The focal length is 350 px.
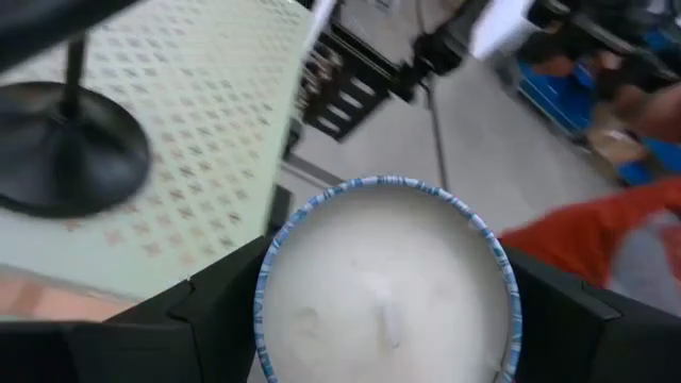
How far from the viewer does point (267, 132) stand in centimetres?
26.1

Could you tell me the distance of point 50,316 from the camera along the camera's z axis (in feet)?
0.472

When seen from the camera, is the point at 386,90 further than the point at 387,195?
Yes

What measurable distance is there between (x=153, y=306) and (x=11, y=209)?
0.133 meters

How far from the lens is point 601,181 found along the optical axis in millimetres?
4862

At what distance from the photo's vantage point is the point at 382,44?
10.715 ft

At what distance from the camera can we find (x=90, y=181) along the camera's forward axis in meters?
0.158

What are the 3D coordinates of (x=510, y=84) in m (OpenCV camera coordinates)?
(2.360, -1.554, 4.828)

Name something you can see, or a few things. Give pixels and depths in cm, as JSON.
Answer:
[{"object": "candle", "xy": [385, 287], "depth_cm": 9.0}]

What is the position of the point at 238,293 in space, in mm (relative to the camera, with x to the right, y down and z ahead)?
(-24, 22, 78)

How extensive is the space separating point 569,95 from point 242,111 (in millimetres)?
5830

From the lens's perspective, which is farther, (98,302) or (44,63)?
(44,63)

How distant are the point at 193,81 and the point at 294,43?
0.129 m

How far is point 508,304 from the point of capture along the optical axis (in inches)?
3.21

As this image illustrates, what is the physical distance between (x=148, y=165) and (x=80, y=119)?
0.042 m

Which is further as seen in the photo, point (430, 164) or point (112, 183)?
point (430, 164)

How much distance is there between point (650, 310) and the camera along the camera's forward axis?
0.205 ft

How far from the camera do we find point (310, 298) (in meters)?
0.088
